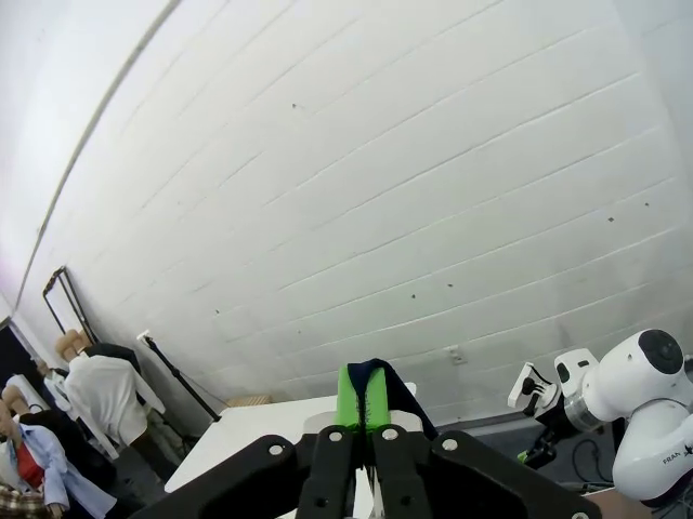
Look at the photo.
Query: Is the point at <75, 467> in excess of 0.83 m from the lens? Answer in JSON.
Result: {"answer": true}
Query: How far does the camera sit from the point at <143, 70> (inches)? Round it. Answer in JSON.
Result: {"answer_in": 61}
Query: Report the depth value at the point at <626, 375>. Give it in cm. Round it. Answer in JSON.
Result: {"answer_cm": 36}
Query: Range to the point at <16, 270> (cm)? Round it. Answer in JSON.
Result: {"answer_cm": 361}
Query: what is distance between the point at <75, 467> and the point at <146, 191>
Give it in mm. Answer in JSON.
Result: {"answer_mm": 1628}
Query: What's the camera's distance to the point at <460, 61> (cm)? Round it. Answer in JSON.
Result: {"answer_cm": 114}
